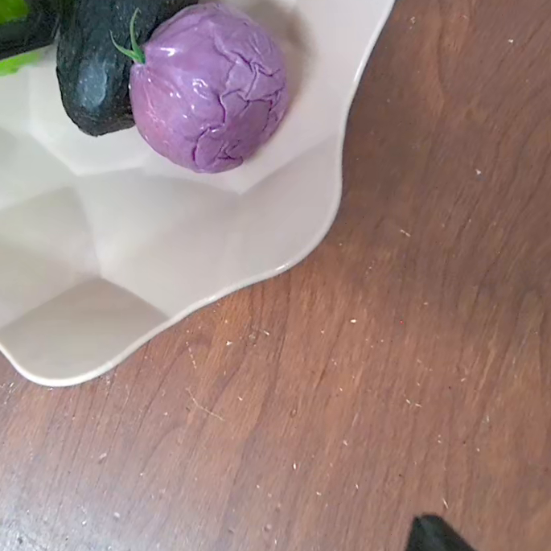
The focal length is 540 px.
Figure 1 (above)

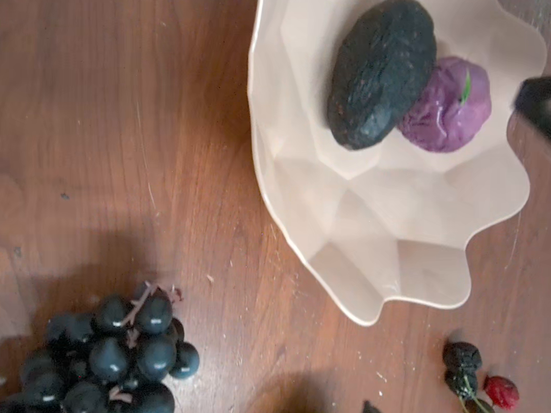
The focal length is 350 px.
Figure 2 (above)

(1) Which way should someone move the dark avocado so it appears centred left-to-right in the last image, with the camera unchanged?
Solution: left
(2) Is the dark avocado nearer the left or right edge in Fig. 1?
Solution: left
